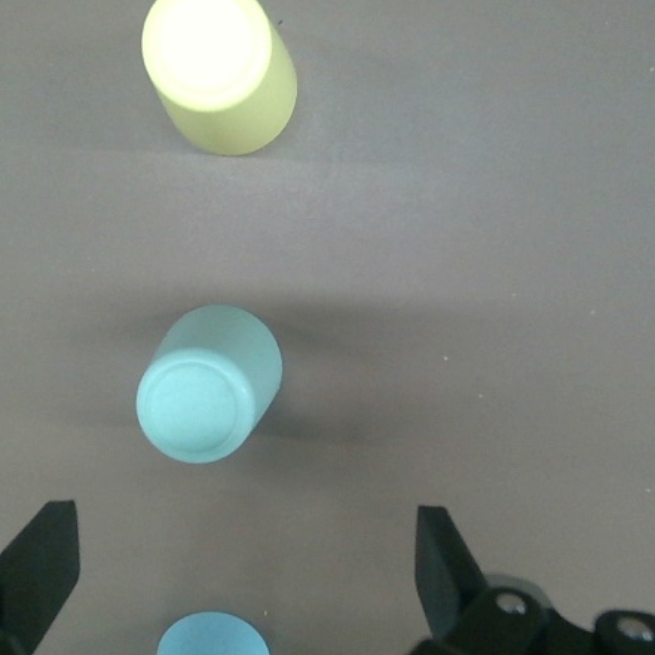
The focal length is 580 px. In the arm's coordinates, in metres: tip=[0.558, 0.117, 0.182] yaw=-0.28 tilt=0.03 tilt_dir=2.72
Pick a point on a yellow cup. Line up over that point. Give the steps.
Yellow cup: at (219, 66)
Where the gripper would land: (277, 384)
Gap right in the image ≈ -0.019 m
Gap up in the image ≈ 0.155 m
Image right, in the arm's axes = (cos(yaw), sin(yaw)) = (cos(-0.28), sin(-0.28)) = (0.961, -0.276)
Image up, in the arm's axes = (-sin(yaw), cos(yaw)) = (0.276, 0.961)
Move = gap right * image right + gap up * image up = -0.019 * (0.961, -0.276) + 0.155 * (0.276, 0.961) = (0.025, 0.154) m
Goal = tip + move = (0.558, 0.117) + (0.025, 0.154) = (0.583, 0.271) m
Distance to move = sqrt(0.025^2 + 0.154^2) = 0.156 m
Already lined up (within 0.02 m)? 0.156 >= 0.02, so no
